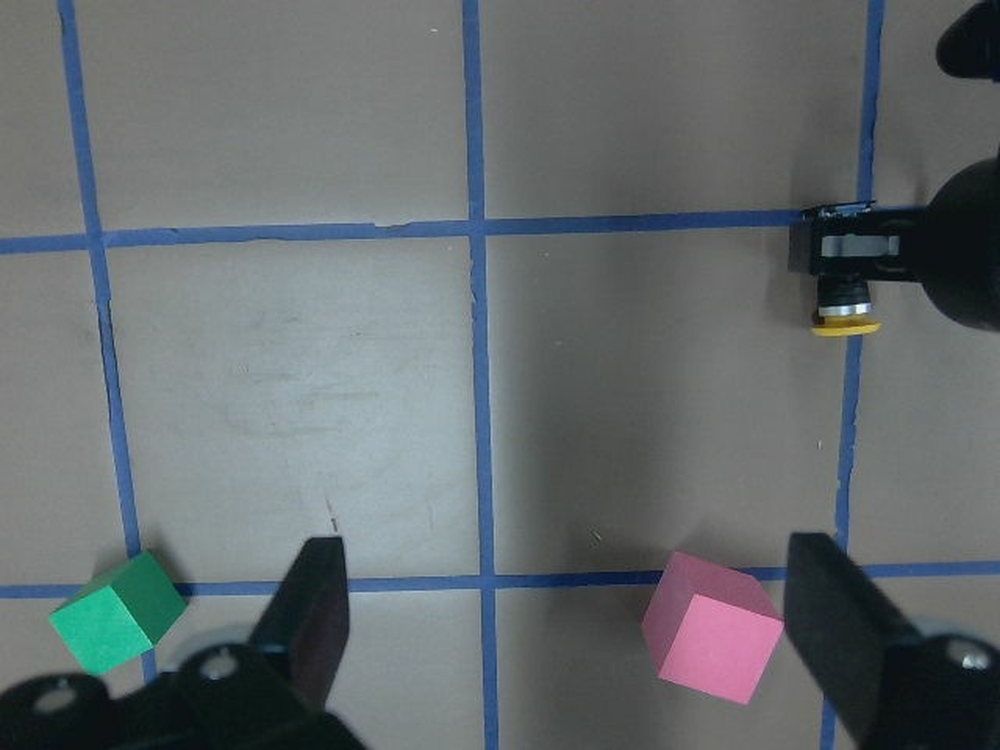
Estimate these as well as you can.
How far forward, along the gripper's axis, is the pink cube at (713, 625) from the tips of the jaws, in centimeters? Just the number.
24.6
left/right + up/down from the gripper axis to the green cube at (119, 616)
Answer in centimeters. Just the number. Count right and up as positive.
[-25.5, -16.5]
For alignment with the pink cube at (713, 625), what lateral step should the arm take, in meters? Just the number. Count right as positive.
0.102
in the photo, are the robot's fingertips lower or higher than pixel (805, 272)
lower
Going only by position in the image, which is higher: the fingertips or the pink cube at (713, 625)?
the fingertips
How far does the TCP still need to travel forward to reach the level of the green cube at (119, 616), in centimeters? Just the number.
24.8
